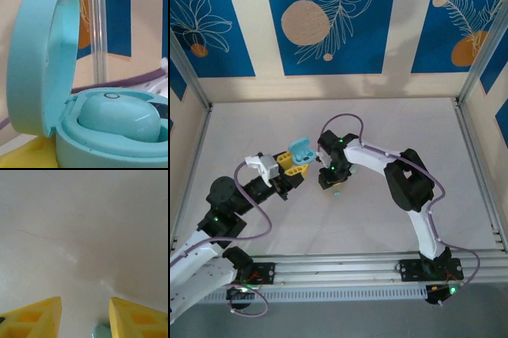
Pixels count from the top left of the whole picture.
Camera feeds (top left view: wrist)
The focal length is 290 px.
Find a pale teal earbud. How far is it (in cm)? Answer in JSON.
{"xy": [119, 118], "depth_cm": 7.0}
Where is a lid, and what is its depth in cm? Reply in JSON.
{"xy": [36, 61], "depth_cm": 5.9}
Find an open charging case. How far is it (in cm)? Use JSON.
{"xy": [125, 164], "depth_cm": 6.0}
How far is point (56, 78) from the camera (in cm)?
9.6
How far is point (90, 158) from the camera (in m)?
0.062
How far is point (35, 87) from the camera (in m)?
0.060
